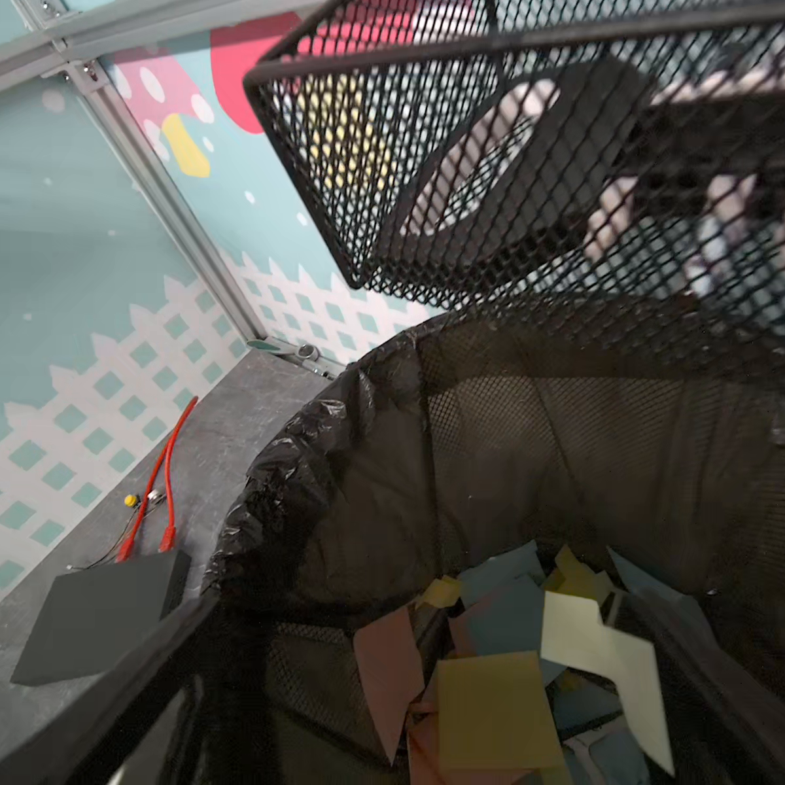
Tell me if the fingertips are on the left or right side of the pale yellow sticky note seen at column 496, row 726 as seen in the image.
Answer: Left
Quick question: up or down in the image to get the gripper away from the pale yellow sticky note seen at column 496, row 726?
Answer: Up
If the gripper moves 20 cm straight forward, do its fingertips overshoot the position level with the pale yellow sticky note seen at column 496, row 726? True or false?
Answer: True
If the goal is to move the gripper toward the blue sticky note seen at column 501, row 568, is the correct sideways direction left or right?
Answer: Right
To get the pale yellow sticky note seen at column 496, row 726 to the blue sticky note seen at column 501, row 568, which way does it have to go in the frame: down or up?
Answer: Up
